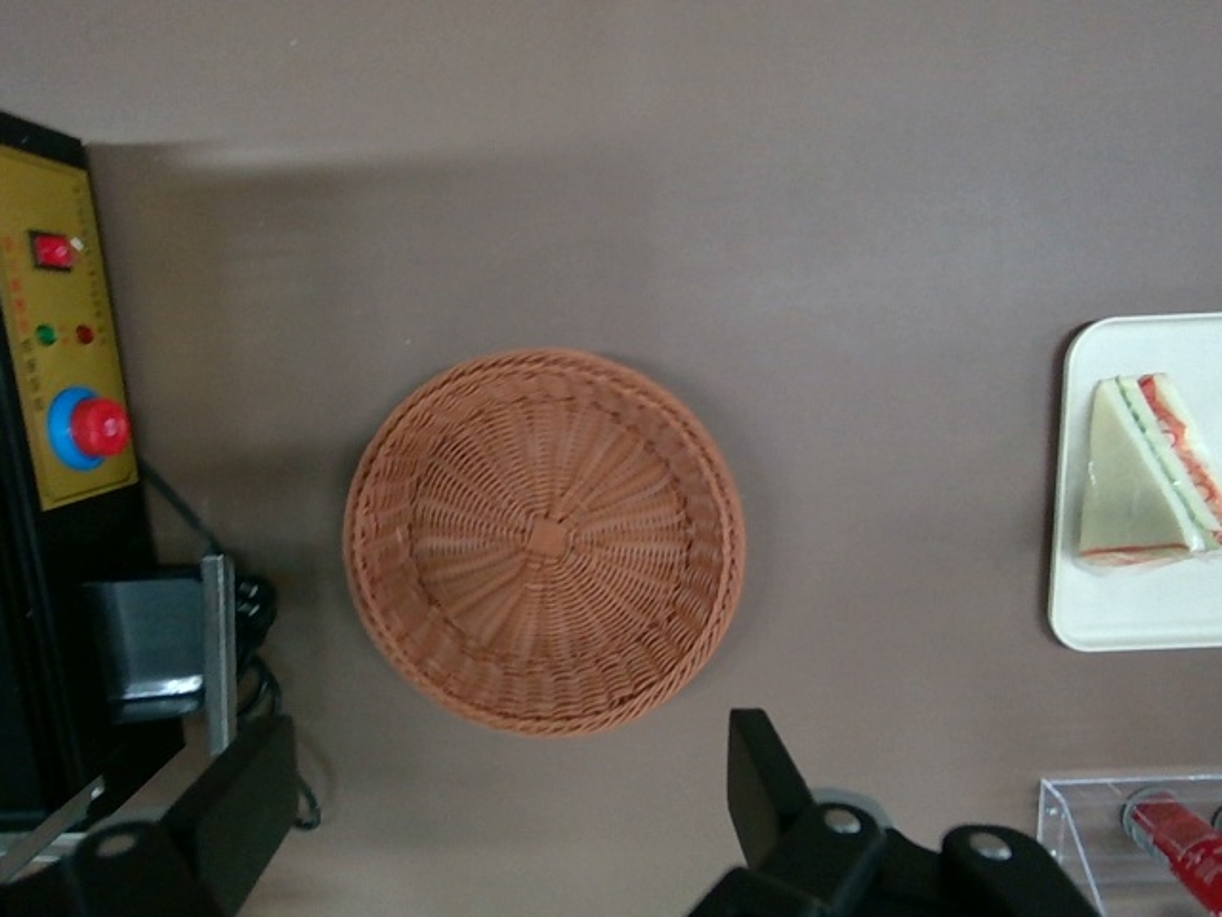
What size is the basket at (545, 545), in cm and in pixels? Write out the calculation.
Physical size: about 29.0 cm
Edge pixels: (344, 542), (743, 542)
Size in pixels = 743 - 344 = 399 px
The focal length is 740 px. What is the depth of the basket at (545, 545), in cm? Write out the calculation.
Depth = focal length * physical size / size in pixels = 740 * 29.0 / 399 = 53.8 cm
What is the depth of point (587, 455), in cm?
56.6
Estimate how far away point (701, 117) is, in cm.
53.6
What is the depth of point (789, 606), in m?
0.60
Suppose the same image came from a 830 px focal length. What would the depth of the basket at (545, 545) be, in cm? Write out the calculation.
Depth = focal length * physical size / size in pixels = 830 * 29.0 / 399 = 60.3 cm
